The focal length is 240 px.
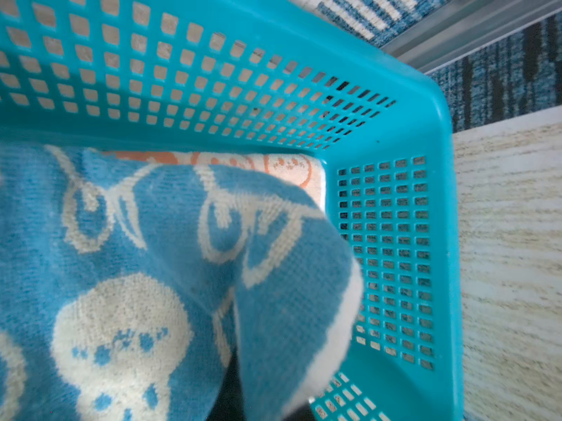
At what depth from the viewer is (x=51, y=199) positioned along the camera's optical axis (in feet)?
0.224

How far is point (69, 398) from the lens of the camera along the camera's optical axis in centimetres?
7.6

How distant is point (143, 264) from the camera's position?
84 millimetres

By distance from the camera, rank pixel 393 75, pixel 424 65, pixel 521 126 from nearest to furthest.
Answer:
pixel 393 75 < pixel 521 126 < pixel 424 65

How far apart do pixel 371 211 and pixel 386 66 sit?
0.120 meters

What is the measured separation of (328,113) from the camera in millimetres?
184

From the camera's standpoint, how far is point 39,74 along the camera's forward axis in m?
0.102

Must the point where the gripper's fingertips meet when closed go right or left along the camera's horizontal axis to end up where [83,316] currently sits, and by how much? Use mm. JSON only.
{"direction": "left", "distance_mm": 58}

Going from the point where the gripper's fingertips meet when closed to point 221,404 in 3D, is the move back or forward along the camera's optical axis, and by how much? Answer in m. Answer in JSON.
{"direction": "back", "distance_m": 0.033}

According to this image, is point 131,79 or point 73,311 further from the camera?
point 131,79

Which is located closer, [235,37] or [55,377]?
[55,377]

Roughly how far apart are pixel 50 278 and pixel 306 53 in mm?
142

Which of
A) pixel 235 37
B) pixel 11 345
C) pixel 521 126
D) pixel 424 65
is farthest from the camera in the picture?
pixel 424 65

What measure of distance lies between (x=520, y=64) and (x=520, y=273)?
0.148 meters

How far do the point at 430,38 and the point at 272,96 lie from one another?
176 millimetres

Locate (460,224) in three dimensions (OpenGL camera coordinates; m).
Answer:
(0.151, -0.011, -0.217)

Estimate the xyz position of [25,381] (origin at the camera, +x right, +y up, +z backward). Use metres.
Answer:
(-0.080, -0.051, -0.068)

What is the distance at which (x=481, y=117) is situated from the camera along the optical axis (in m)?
0.214

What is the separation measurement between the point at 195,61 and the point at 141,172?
6.8 cm

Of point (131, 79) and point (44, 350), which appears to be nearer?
point (44, 350)

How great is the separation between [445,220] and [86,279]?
231 mm

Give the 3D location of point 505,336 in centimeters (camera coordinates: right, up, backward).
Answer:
(16.0, -8.5, -18.7)

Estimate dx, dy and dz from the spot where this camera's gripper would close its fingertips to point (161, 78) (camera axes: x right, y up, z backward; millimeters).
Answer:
(-54, 115, -26)

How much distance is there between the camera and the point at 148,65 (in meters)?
0.110

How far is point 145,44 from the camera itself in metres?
0.100

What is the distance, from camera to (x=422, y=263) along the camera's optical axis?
0.210 meters

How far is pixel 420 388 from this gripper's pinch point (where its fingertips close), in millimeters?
189
